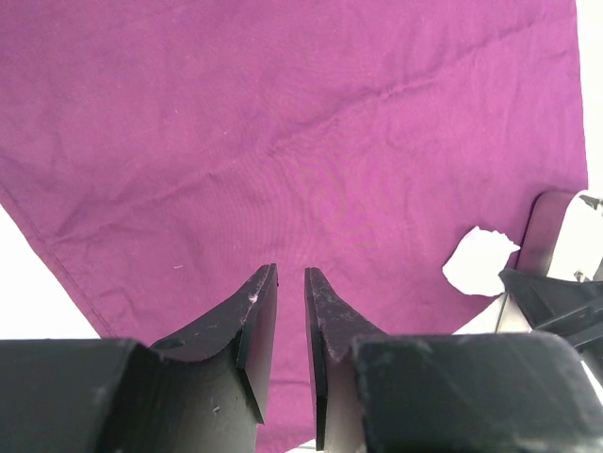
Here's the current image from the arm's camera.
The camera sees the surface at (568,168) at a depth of 486 mm.
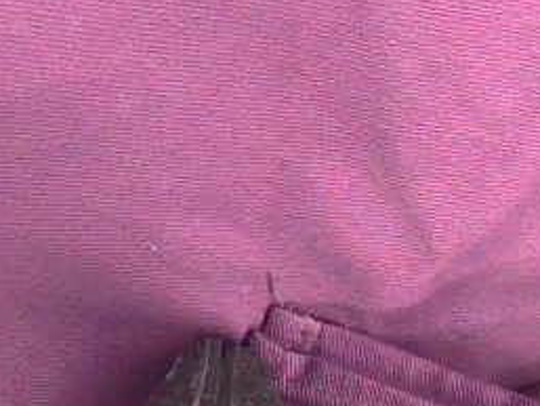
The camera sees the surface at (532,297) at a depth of 156 mm.
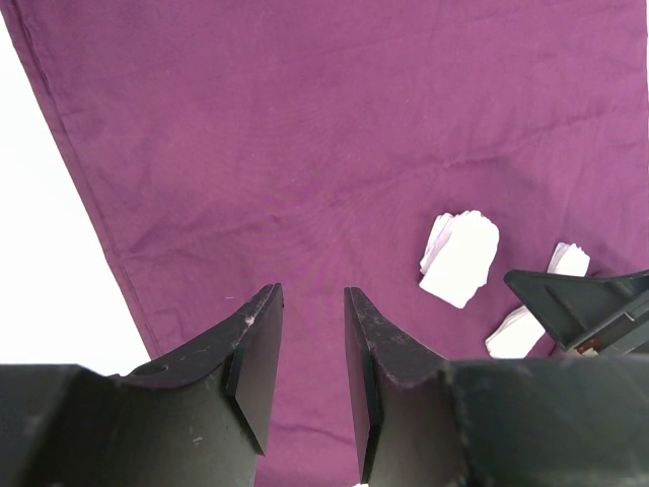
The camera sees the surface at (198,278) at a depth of 327 mm.
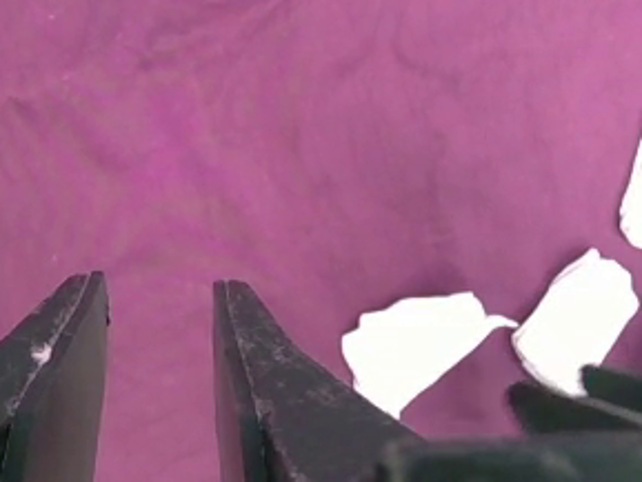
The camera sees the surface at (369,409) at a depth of 90 mm.
